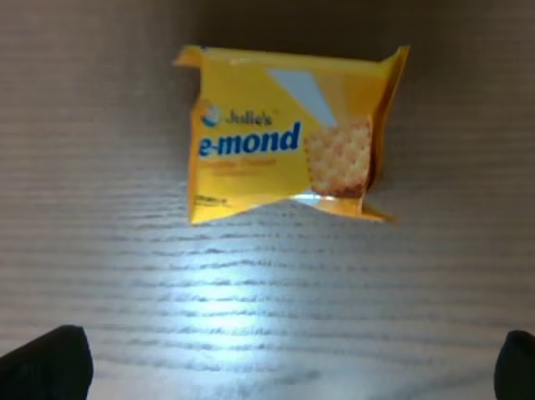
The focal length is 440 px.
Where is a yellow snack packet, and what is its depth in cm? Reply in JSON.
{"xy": [289, 114], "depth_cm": 13.5}
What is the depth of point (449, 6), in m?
0.154
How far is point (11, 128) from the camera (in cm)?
16.0
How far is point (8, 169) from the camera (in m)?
0.163
